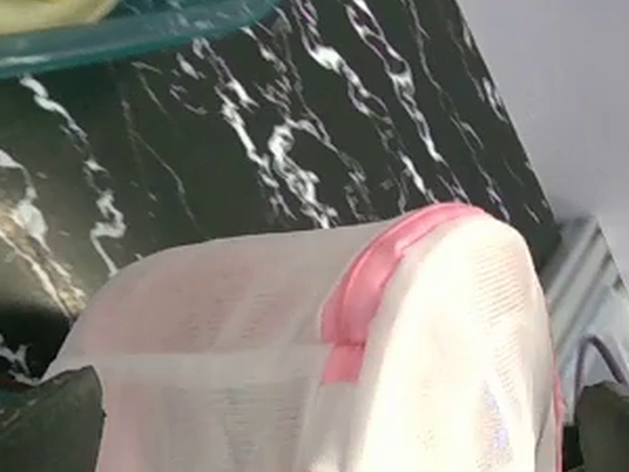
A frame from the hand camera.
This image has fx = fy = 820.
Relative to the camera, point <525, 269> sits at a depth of 25.4 centimetres.
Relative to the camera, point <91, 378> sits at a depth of 14.5 centimetres.
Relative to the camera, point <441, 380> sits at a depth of 21.4 centimetres.
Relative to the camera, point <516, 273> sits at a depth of 25.0 centimetres.
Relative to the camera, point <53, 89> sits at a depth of 40.8 centimetres.
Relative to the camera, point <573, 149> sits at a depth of 74.4 centimetres.
